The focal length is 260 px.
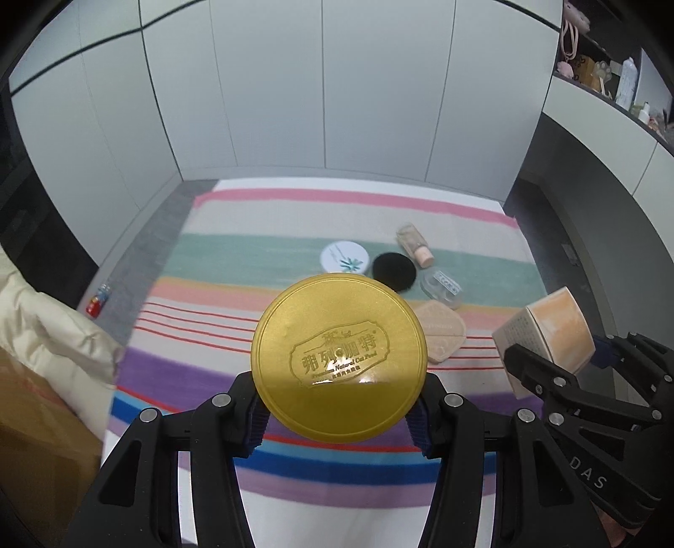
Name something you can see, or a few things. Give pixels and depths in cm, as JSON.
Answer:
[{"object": "jar", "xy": [337, 358], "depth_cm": 7.6}]

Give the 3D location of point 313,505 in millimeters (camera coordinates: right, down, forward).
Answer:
(-20, 192, 164)

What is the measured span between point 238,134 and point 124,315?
95.5cm

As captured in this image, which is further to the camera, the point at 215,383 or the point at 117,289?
the point at 117,289

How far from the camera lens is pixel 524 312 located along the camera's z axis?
11.7 cm

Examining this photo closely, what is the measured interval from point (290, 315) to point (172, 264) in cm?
31.9

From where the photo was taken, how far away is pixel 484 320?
269 mm

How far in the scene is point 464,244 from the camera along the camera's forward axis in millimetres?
339

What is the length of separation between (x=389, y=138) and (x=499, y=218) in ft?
2.490

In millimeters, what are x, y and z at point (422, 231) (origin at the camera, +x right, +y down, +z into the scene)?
(125, -77, 352)

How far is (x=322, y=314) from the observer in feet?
0.271

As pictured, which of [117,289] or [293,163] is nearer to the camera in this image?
[117,289]

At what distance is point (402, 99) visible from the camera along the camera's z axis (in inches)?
31.23

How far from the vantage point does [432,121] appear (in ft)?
2.753

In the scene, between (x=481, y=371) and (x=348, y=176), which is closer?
(x=481, y=371)

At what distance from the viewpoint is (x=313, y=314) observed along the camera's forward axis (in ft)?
0.270

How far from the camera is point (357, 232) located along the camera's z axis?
0.346 metres

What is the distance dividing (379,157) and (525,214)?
2.979 ft
